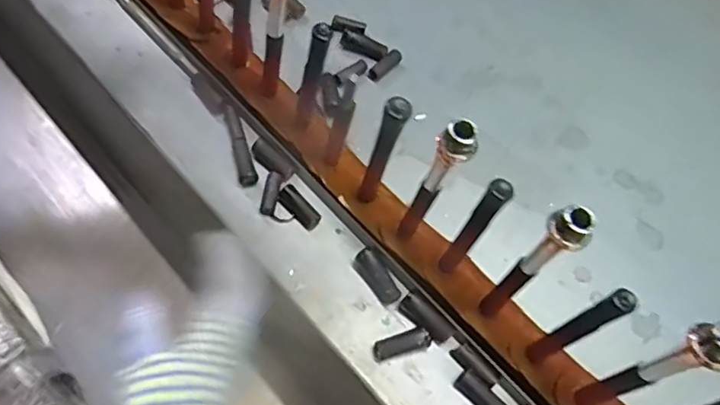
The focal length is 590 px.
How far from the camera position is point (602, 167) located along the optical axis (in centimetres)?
67.9

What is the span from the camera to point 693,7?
2.984 feet

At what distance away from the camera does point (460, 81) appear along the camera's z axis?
0.706m

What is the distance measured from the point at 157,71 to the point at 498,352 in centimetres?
45.5

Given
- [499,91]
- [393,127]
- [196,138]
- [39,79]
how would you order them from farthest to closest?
[39,79] → [499,91] → [196,138] → [393,127]

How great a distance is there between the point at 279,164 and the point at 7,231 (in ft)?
1.304

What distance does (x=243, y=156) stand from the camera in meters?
0.583

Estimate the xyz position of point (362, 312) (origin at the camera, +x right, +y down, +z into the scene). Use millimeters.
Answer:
(2, 99, 530)

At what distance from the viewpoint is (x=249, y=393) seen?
0.645 metres

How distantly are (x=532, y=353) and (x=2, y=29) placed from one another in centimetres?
85.8

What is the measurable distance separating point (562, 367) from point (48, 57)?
0.775 m

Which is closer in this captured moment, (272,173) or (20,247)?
(272,173)

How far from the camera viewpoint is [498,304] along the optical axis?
1.643 feet

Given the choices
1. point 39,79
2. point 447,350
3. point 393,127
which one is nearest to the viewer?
point 393,127

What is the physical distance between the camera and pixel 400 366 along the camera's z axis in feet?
1.694

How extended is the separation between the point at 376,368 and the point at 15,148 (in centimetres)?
57.9

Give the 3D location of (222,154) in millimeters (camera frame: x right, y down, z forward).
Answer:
(-138, -48, 583)

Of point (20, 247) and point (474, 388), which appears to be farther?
point (20, 247)

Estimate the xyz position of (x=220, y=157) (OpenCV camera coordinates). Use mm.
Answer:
(-141, -45, 582)

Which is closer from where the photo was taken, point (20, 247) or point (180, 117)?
point (180, 117)

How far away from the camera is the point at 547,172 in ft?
2.130

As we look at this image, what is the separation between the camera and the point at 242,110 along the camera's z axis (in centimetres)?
60.4

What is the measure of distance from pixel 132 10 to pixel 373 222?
382mm
